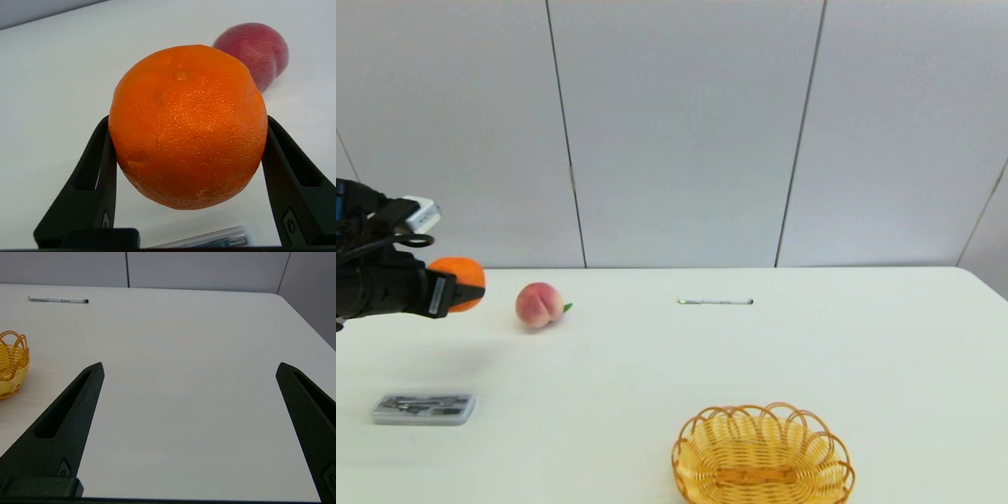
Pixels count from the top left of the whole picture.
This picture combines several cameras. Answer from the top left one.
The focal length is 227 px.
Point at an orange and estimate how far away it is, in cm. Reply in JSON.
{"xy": [187, 126], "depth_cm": 7.8}
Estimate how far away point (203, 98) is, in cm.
8.1
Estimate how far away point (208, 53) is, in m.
0.09
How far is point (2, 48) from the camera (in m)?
0.30
